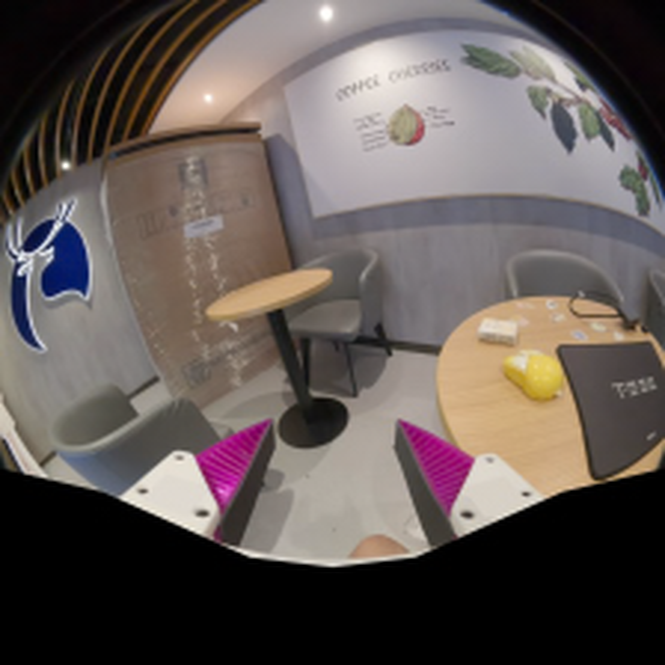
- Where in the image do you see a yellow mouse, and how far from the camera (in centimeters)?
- (532, 375), 23.0 cm
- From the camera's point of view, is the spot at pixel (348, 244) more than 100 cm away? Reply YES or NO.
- YES
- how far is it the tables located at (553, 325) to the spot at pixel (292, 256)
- 202.9 cm
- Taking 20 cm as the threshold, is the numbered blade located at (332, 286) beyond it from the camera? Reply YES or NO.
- I don't see any numbered blade in this image.
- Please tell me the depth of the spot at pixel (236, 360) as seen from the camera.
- 187.5 cm
